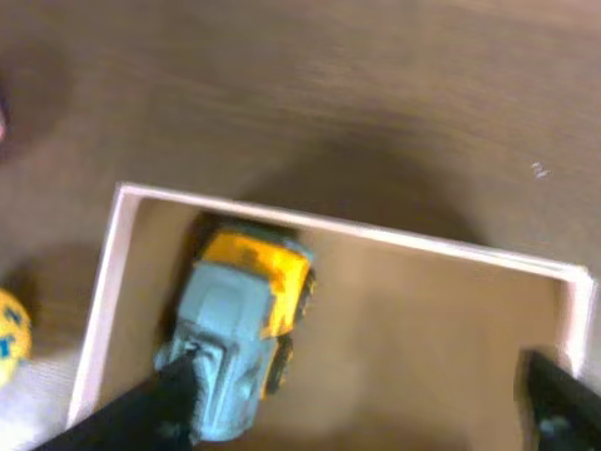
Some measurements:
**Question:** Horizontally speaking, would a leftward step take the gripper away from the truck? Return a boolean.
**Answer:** False

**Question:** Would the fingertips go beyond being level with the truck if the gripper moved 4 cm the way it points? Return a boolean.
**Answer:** False

